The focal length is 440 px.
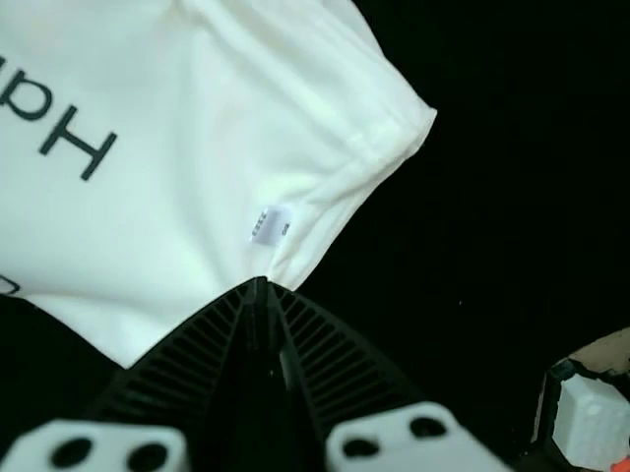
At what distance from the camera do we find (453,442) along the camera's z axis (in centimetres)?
7.4

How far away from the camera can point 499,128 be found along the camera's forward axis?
184mm

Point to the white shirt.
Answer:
(197, 147)

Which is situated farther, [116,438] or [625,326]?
[625,326]

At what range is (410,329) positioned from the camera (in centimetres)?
20.8

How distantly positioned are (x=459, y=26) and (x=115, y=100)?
13.9cm

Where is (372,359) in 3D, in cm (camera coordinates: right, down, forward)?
(1.3, 2.8, 9.7)

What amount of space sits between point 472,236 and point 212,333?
13.2 cm

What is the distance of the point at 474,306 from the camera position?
20.4 cm

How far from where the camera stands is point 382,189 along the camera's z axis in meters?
0.194

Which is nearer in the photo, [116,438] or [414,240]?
[116,438]

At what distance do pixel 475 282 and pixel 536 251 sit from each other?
29 millimetres

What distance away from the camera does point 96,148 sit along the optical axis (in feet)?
0.594

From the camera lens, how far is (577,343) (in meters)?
0.206

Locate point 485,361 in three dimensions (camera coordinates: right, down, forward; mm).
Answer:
(81, 61, 210)

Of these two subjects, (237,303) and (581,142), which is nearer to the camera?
(237,303)

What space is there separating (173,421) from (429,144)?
0.148 meters

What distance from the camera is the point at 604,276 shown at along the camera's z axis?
7.81 inches
